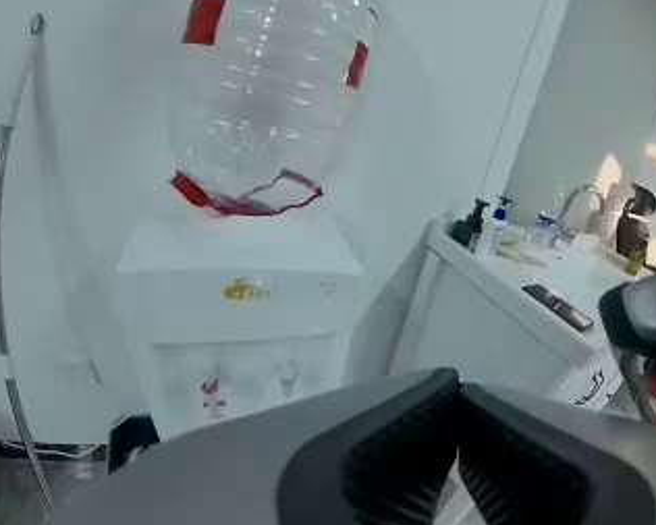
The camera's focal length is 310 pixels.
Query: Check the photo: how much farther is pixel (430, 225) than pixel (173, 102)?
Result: 42.3 cm
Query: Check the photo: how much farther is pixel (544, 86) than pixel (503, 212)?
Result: 13.2 cm
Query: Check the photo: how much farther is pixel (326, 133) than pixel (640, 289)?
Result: 35.1 cm
